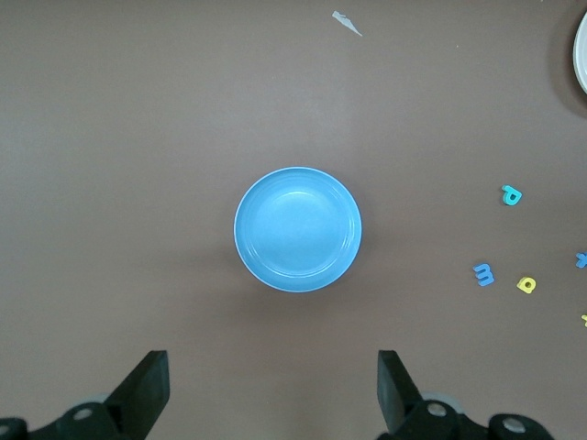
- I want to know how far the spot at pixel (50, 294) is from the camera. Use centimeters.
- 58.4 cm
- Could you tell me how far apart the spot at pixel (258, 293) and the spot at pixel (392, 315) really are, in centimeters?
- 22.9 cm
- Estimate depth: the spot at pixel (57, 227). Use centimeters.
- 56.8 cm
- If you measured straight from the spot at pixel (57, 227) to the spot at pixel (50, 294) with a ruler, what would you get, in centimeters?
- 11.5 cm
